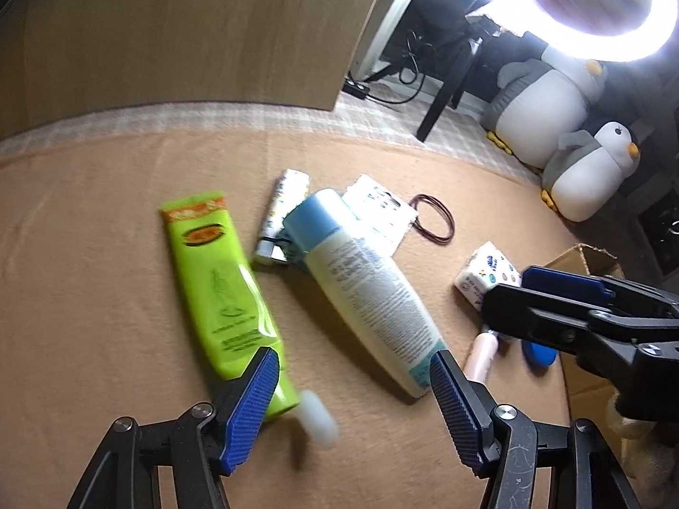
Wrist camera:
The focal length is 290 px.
Prompt: Suppose the right side of the image were blacked out. Would the part of the cardboard box near (589,394) be hidden?
A) yes
B) no
Response: A

Prompt: Suppose the picture is rotated 270 degrees clockwise. Is the cardboard box near (589,394) then in the bottom or top half?
A) bottom
B) top
Response: B

Prompt: If a grasp were aimed at the exact centre of this view, on which side of the green tube would the gripper close, right or left?
A) right
B) left
Response: A

Prompt: If arms enter from the left and right edges of the photo and the nearer arm always does the grasp, should the left arm take the green tube?
A) yes
B) no
Response: A

